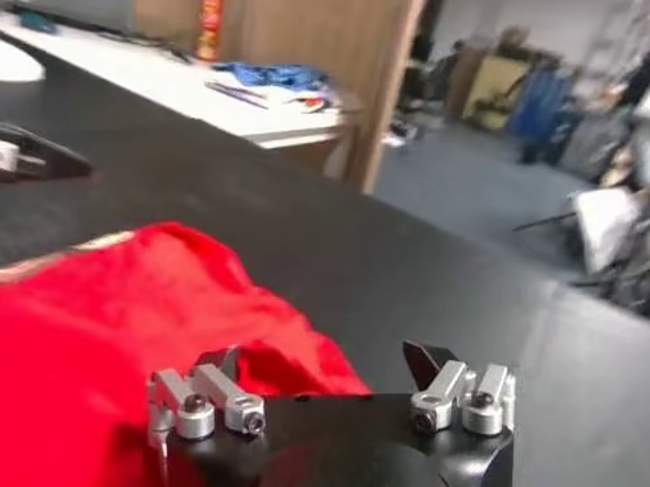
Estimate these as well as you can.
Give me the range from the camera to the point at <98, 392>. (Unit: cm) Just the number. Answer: 18.7
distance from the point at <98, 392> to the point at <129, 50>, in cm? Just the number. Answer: 123.9
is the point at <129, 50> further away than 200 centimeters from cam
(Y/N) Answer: N
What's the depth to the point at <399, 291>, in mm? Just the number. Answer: 391
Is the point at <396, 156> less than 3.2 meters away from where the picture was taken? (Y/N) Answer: N
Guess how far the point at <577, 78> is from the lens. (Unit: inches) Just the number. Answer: 246.5
